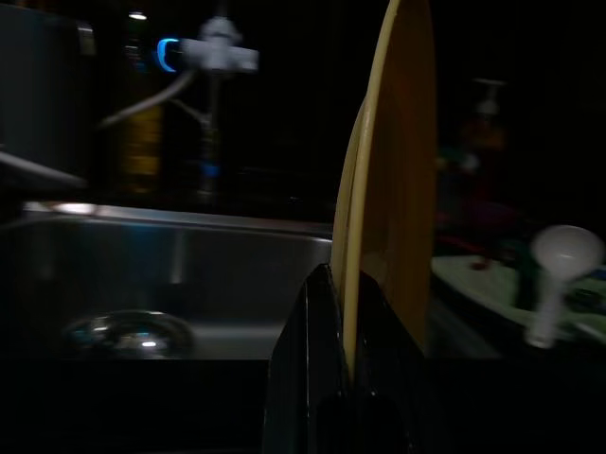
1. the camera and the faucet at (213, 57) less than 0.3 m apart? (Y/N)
N
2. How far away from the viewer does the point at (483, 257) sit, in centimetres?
54 cm
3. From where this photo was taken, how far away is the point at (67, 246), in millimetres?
566 mm
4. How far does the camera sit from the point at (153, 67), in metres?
0.60 m
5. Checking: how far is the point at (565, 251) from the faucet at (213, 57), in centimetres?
51 cm
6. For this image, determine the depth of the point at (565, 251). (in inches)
20 in
